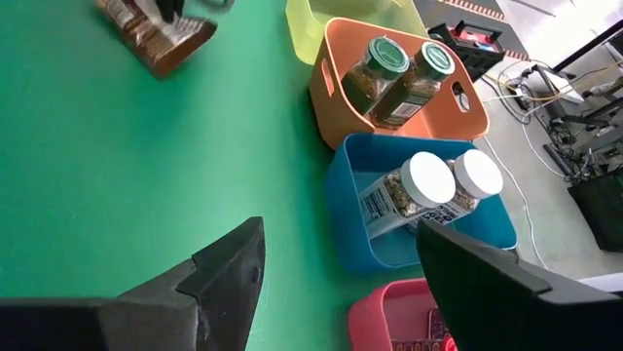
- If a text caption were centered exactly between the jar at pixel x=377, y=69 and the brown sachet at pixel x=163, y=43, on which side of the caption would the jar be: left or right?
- right
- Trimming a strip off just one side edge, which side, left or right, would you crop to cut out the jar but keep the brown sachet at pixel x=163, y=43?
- right
